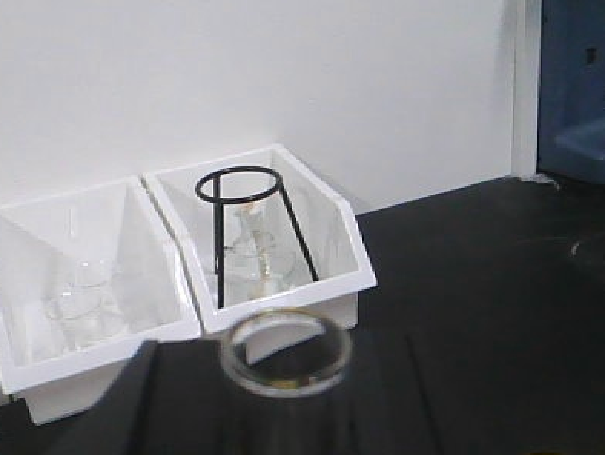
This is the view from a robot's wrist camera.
Depth comparison between the spot at x=438, y=302 and the spot at x=492, y=63: which is farther?
the spot at x=492, y=63
Depth comparison between the spot at x=567, y=226 and the spot at x=194, y=323: which is farther?
the spot at x=567, y=226
Depth comparison between the spot at x=69, y=8 and the spot at x=513, y=63: which is farther?
the spot at x=513, y=63
How far is the spot at x=82, y=246 from me, looking through this camera?
77.0 cm
